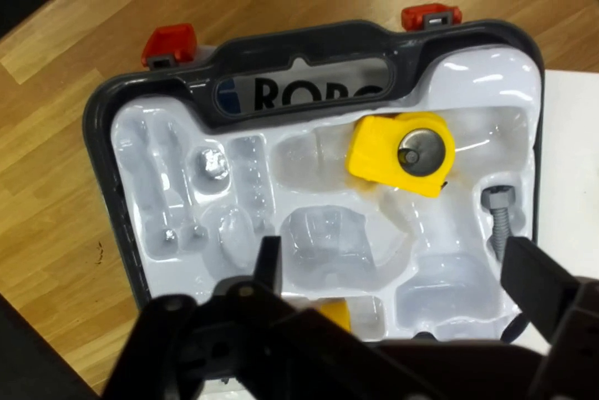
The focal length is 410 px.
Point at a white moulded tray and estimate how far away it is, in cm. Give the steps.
Location: (387, 249)
Endpoints: (128, 205), (534, 191)
Span in pixels = sqrt((534 - 128)^2 + (205 - 191)^2) = 406 px
Actual span ≈ 26.5 cm
Distance = focal length * actual span / span in pixels = 410 * 26.5 / 406 = 26.8 cm
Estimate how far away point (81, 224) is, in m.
0.45
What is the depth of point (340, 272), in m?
0.30
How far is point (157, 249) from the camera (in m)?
0.29
